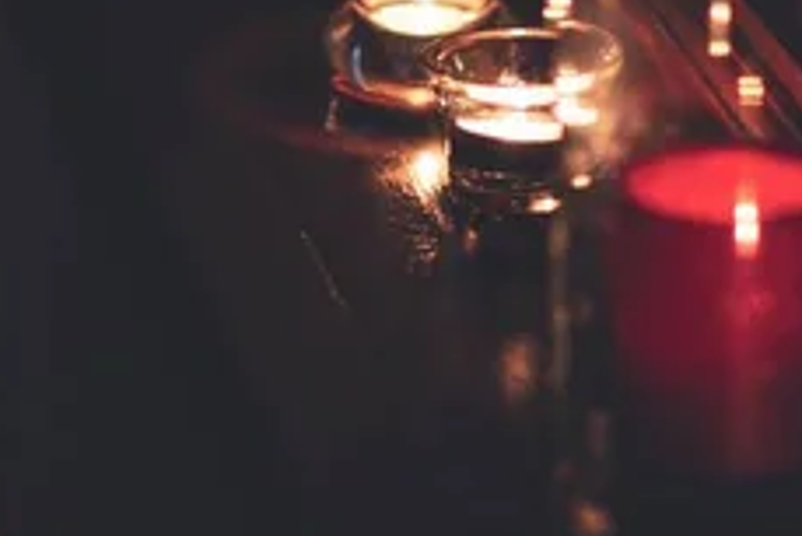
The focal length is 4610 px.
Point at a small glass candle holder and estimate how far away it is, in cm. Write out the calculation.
Position in the image: (723, 341)
Edges: (667, 530), (779, 148)
Apparent size = √((779 - 667)² + (530 - 148)²) = 398 px
Actual size ≈ 9.0 cm
Depth = focal length × actual size / apparent size = 4610 × 9.0 / 398 = 104.2 cm
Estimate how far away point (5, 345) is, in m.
1.21
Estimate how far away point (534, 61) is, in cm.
128.3
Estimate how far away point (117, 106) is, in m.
1.38
